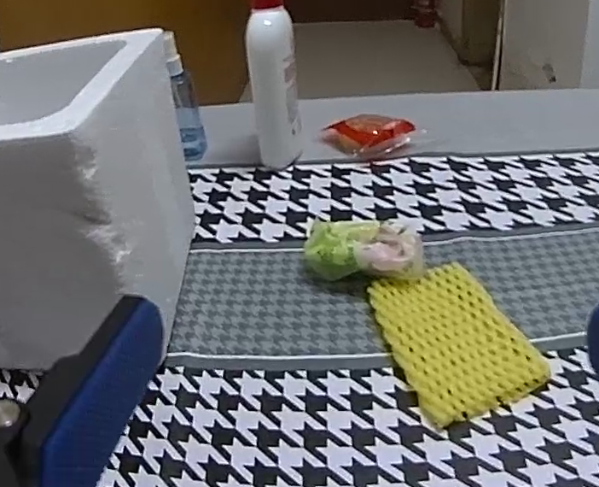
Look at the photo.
Prompt: What's the as-the-crow-flies distance from the table seen at x=288, y=451 to point x=127, y=235?
(A) 8 cm
(B) 14 cm
(C) 23 cm
Response: (B) 14 cm

Prompt: How far is the table seen at x=288, y=451 from me, looking through this camera?
(A) 26 cm
(B) 88 cm
(C) 39 cm
(D) 58 cm
Response: (A) 26 cm

Prompt: I'd like the distance from the camera to point x=409, y=314.
(A) 19 cm
(B) 31 cm
Response: (B) 31 cm

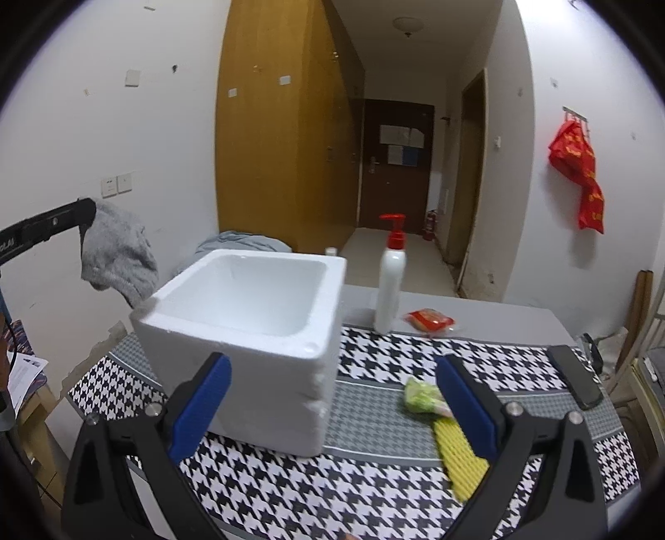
Prompt: What's the as-the-crow-flies distance from point x=368, y=105 to the yellow-and-green soft toy seen at x=420, y=398?
(A) 399 cm
(B) 619 cm
Response: (A) 399 cm

Prompt: How far is the houndstooth table cover seen at x=374, y=477 from me, looking through this camera?
(A) 20 cm
(B) 38 cm
Response: (A) 20 cm

Prompt: I'd like the distance from the camera to the cloth seen at x=118, y=253.
(A) 15 cm
(B) 21 cm
Response: (A) 15 cm

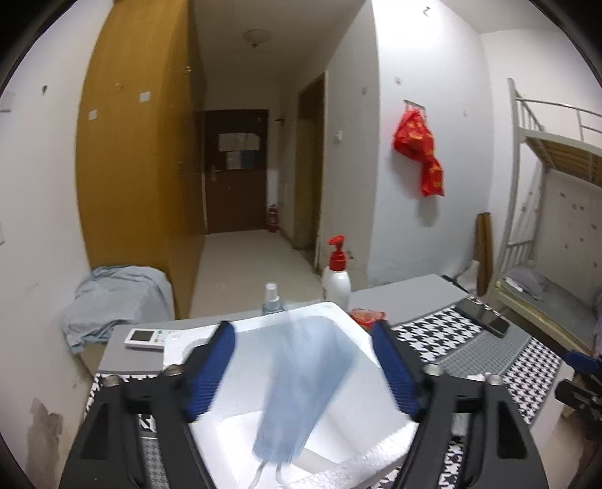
Prompt: What's the as-the-crow-flies distance from point x=243, y=215 to the open white foam box seen at x=354, y=425?
(A) 380 cm
(B) 194 cm
Response: (A) 380 cm

Prompt: How far is point x=175, y=143 from me, looking through this camera?
(A) 136 cm
(B) 87 cm
Response: (A) 136 cm

Prompt: I'd like the distance from the camera to the open white foam box seen at x=354, y=425.
(A) 73 cm
(B) 10 cm
(C) 38 cm
(D) 20 cm
Response: (D) 20 cm

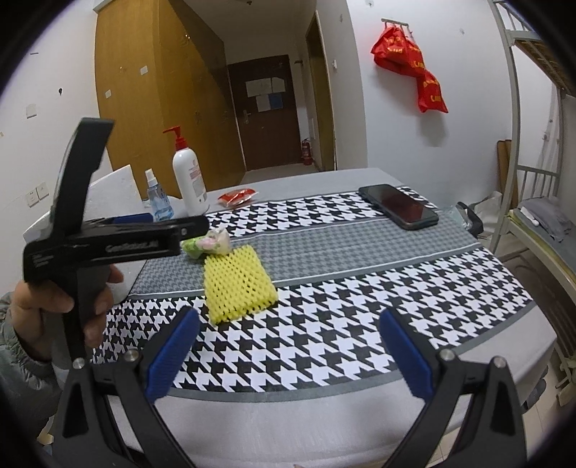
Prompt: What's the as-the-crow-flies distance from point x=150, y=305 to the houndstooth tabletop seen at x=360, y=324?
(A) 12 cm
(B) 25 cm
(C) 51 cm
Response: (B) 25 cm

Prompt: How far is the houndstooth tabletop seen at x=360, y=324 from me, looking through this camera?
(A) 18 cm
(B) 36 cm
Response: (A) 18 cm

Prompt: I'd like the distance from the camera to point x=297, y=155.
(A) 216 cm
(B) 373 cm
Response: (B) 373 cm

